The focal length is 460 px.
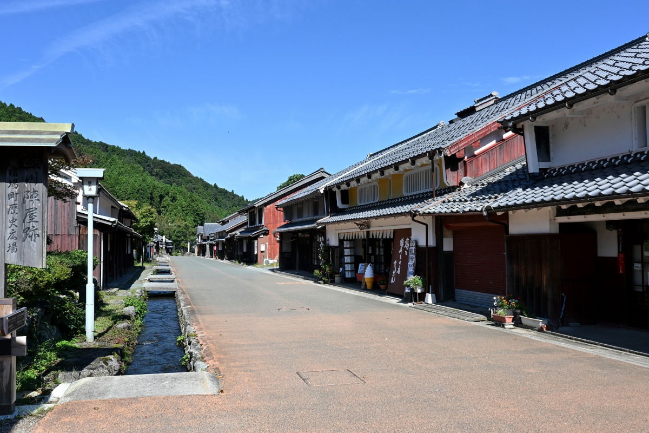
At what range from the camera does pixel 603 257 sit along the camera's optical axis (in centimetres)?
1047

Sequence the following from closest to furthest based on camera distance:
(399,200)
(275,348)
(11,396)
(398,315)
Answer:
(11,396) → (275,348) → (398,315) → (399,200)

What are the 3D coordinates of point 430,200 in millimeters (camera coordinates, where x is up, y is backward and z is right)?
(515, -14797, 3433)

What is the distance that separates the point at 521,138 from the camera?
14469mm

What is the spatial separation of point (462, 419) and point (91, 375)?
5518 mm

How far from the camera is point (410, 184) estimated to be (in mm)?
18141

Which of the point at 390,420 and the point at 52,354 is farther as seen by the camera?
the point at 52,354

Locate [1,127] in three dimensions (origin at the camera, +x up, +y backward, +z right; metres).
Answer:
(0.99, -5.09, -3.59)

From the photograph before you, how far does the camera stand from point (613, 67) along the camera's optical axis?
10328 mm

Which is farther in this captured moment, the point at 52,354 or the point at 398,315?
the point at 398,315

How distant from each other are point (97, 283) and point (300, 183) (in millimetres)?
25091

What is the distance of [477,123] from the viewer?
17047 mm

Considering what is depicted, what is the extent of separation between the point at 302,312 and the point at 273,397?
7.92m

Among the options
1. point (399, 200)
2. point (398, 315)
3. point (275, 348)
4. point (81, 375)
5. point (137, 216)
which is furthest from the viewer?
point (137, 216)

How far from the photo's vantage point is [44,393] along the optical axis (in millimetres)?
6230

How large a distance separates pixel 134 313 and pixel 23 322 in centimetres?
868

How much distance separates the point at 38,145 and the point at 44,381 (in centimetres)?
366

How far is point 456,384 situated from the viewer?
21.1 feet

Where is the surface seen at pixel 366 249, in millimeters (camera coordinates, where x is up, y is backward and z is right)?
(-1525, -21000, 1921)

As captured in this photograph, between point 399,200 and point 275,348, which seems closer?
point 275,348

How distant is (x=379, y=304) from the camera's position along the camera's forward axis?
15.3m

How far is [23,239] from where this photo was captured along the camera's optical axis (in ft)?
16.9

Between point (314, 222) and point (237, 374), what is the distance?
72.3 ft
